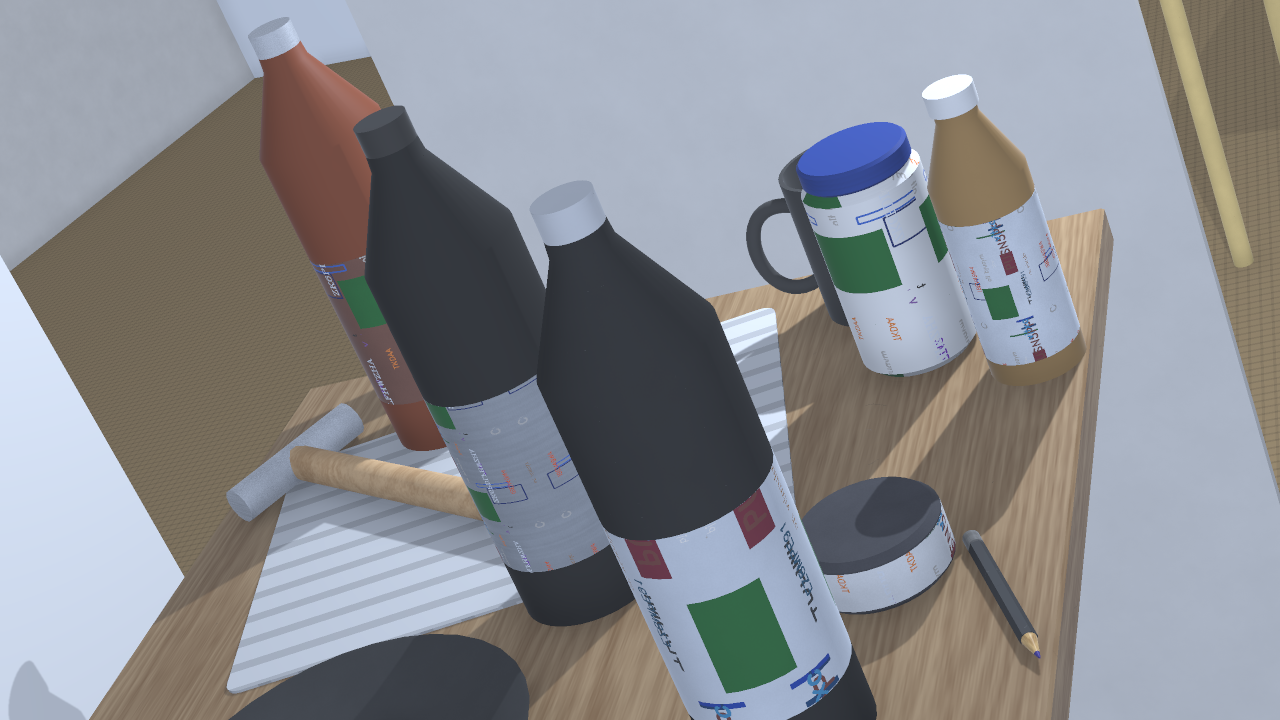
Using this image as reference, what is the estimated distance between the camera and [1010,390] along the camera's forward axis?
1270 mm

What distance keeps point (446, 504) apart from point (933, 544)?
1.251 ft

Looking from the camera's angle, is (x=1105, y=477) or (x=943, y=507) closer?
(x=943, y=507)

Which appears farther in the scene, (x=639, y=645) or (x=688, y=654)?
(x=639, y=645)

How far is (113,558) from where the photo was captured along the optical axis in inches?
68.49

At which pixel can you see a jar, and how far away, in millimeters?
(885, 249), 1282 millimeters

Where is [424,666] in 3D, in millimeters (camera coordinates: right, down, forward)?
(-124, 176, 1219)

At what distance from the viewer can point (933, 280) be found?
129.9 centimetres

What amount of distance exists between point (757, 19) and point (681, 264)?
25.5cm

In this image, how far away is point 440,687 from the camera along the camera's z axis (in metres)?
1.202

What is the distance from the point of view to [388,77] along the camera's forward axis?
1906mm

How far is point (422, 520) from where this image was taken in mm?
1403

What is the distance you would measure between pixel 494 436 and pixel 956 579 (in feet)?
0.860

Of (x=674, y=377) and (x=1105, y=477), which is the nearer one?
(x=674, y=377)

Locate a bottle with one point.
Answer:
(483,367)

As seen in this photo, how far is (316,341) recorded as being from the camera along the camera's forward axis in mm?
4060

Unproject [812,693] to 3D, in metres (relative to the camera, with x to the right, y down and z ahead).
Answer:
(0.082, 0.159, 1.007)

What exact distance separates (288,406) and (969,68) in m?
2.284

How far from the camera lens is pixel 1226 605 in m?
1.997
